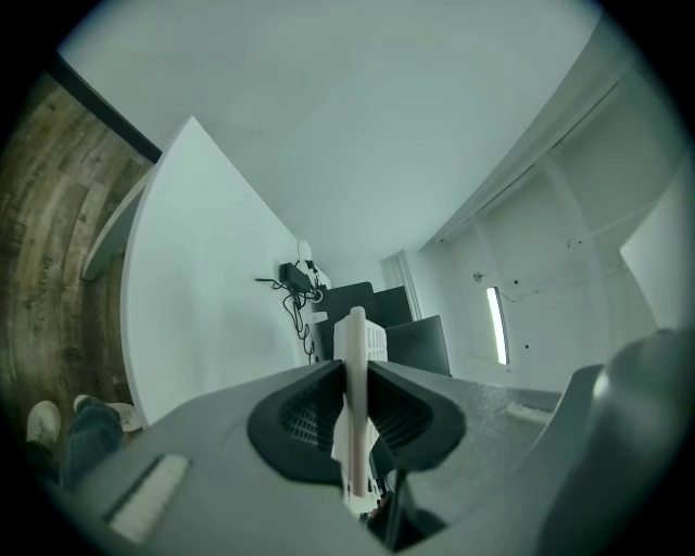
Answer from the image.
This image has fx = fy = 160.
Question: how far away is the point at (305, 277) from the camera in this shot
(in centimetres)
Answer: 48.5 centimetres

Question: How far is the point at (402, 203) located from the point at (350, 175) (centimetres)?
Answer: 68.4 centimetres

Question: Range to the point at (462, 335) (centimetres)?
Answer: 268.1 centimetres

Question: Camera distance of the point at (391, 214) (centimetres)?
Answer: 165.1 centimetres

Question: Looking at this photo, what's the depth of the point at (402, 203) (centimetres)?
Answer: 149.0 centimetres

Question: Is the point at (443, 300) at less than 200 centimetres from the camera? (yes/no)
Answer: no

